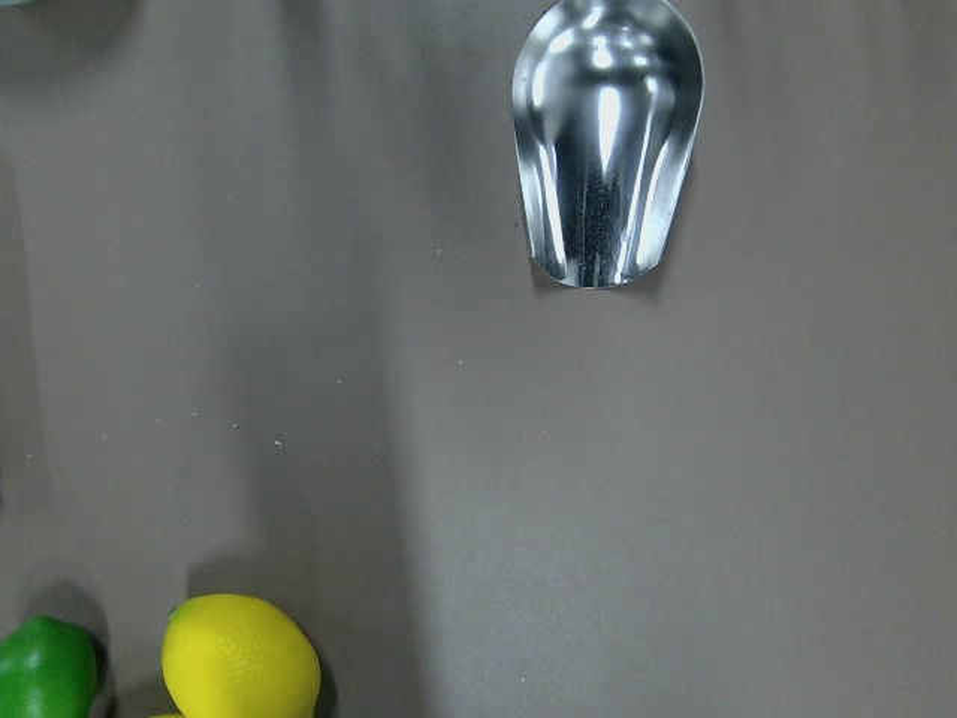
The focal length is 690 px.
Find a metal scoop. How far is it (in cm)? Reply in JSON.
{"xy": [609, 83], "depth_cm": 36.0}
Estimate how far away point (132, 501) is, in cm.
40.2
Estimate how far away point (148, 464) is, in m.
0.401
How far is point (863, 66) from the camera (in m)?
0.377
